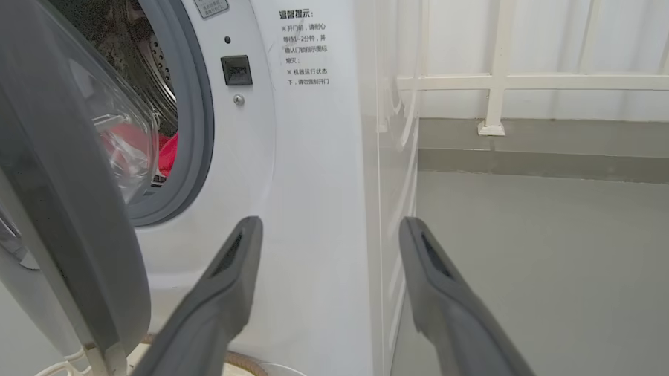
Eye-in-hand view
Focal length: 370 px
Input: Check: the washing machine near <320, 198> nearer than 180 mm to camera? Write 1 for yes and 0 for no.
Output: 0
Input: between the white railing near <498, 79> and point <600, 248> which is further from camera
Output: white railing near <498, 79>
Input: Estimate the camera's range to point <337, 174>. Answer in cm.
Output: 27.9
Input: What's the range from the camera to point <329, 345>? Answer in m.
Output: 0.385
